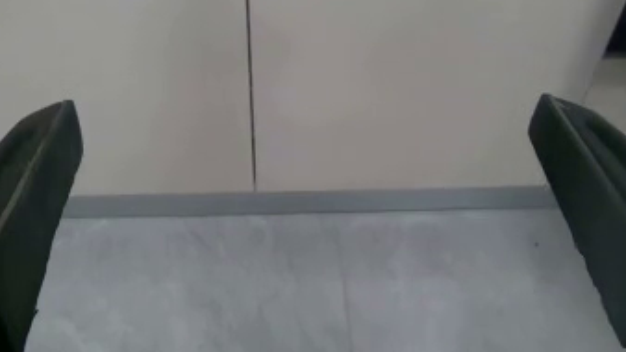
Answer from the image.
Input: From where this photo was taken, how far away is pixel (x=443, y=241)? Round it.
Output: It's roughly 97 cm from the lens.
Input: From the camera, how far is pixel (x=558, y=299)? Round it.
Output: 91 cm from the camera.
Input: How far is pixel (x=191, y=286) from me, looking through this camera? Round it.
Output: Roughly 90 cm from the viewpoint.
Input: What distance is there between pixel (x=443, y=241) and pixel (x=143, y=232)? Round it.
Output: They're about 47 cm apart.
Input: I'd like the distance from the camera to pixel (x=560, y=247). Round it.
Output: Estimated at 97 cm.
